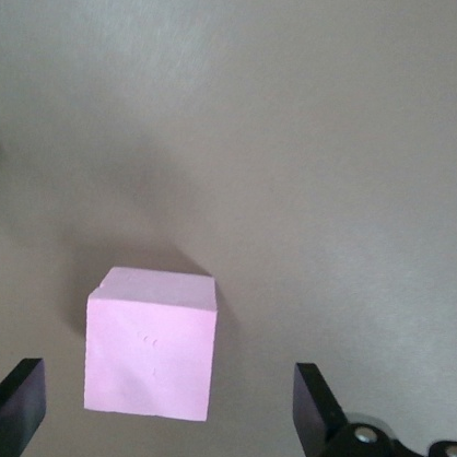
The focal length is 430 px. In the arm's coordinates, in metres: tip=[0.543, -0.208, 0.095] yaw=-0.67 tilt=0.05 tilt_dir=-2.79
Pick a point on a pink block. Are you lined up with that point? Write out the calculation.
Pink block: pixel (151, 319)
Where the gripper would land: (177, 340)
Error right in the image: about -0.012 m
Error up in the image: about 0.011 m
Image right, in the arm's axes = (cos(yaw), sin(yaw)) = (cos(-0.67), sin(-0.67)) = (0.784, -0.621)
Image up, in the arm's axes = (-sin(yaw), cos(yaw)) = (0.621, 0.784)
Move = error right * image right + error up * image up = -0.012 * (0.784, -0.621) + 0.011 * (0.621, 0.784) = (-0.003, 0.016) m
Goal = tip + move = (0.543, -0.208) + (-0.003, 0.016) = (0.540, -0.192) m
Distance to move = sqrt((-0.003)^2 + 0.016^2) = 0.016 m
Lined up (within 0.02 m)? 0.016 < 0.02, so yes
